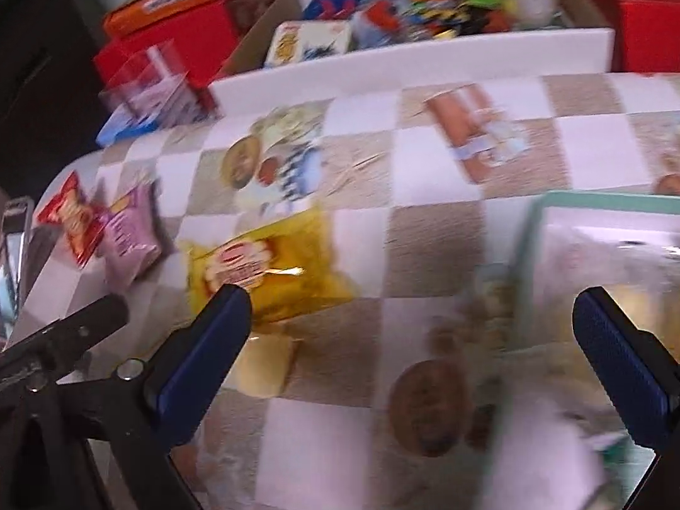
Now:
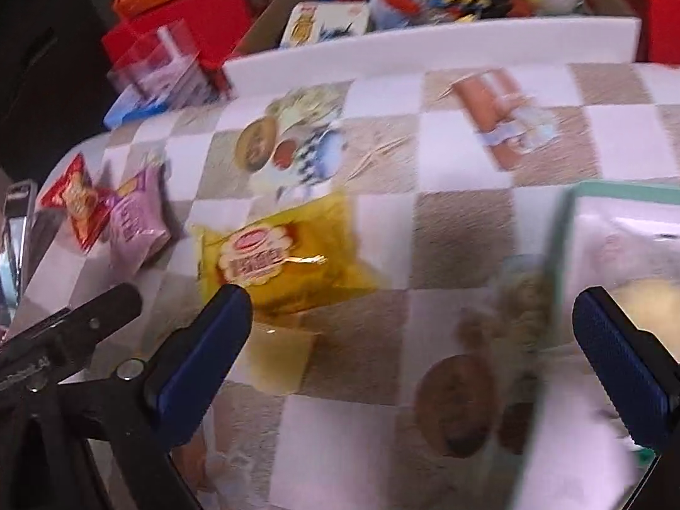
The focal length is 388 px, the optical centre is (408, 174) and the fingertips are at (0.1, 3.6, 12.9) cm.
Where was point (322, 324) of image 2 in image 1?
[303, 332]
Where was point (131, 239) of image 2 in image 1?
[124, 254]
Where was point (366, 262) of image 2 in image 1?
[342, 273]
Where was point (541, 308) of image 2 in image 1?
[508, 315]
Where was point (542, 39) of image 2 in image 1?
[516, 53]
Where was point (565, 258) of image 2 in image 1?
[531, 267]
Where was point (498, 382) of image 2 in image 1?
[468, 385]
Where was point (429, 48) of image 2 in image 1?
[406, 66]
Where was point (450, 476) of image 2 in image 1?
[423, 474]
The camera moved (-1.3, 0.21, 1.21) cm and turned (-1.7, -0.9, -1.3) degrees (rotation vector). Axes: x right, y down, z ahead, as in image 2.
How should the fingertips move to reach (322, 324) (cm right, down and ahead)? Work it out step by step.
In image 1: (303, 332)
Lens distortion: too large to triangulate
Estimated depth ~ 20.1 cm
Right of the camera ~ -4.8 cm
Down from the camera ~ 8.4 cm
From the fingertips = (right, down, depth) - fingertips = (-4.8, 8.4, 20.1) - (0.1, 3.6, 12.9) = (-4.9, 4.8, 7.2) cm
Between the fingers? no
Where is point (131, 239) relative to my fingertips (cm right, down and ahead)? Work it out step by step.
In image 1: (124, 254)
Lens distortion: too large to triangulate
Estimated depth ~ 22.7 cm
Right of the camera ~ -20.2 cm
Down from the camera ~ 4.7 cm
From the fingertips = (right, down, depth) - fingertips = (-20.2, 4.7, 22.7) - (0.1, 3.6, 12.9) = (-20.3, 1.1, 9.8) cm
Between the fingers? no
